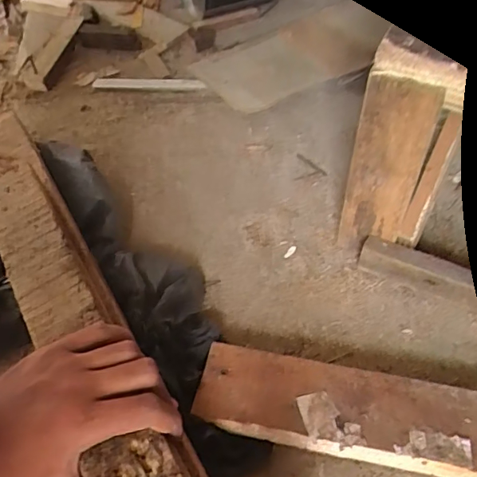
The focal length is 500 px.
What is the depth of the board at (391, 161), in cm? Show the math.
Edges: (399, 77), (356, 249)
Physical size ≈ 14.7 cm
Size in the image = √((399 - 356)² + (249 - 77)²) = 177 px
Depth = focal length · physical size / size in the image = 500 · 14.7 / 177 = 41.5 cm
